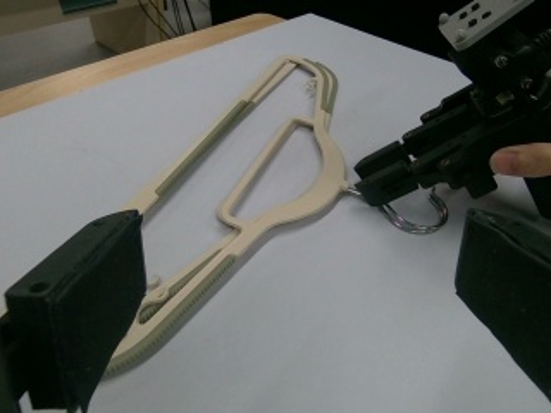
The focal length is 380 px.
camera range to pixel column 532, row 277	3 inches
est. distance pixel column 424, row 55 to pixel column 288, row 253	16 inches
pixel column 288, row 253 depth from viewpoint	10 inches
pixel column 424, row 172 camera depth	10 inches
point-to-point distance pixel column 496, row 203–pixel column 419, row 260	4 inches
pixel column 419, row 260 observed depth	10 inches
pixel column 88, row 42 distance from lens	74 inches
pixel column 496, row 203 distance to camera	12 inches
